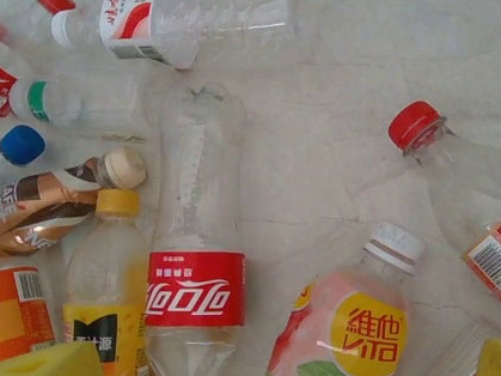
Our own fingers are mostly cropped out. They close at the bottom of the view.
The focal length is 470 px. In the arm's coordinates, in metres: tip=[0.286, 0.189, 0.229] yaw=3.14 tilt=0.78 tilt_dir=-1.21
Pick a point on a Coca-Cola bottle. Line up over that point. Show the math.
Coca-Cola bottle: at (194, 305)
Spot straight below the gripper: (392, 330)
Gap right in the image ≈ -0.117 m
Gap up in the image ≈ 0.013 m
Image right, in the arm's axes = (cos(yaw), sin(yaw)) = (cos(3.14), sin(3.14)) = (-1.000, 0.002)
Image up, in the arm's axes = (-sin(yaw), cos(yaw)) = (-0.002, -1.000)
Move = gap right * image right + gap up * image up = -0.117 * (-1.000, 0.002) + 0.013 * (-0.002, -1.000) = (0.117, -0.013) m
New position = tip + move = (0.286, 0.189) + (0.117, -0.013) = (0.403, 0.176) m
Length of the move = sqrt(0.117^2 + (-0.013)^2) = 0.118 m
Lined up before moving (within 0.02 m)? 0.118 >= 0.02, so no
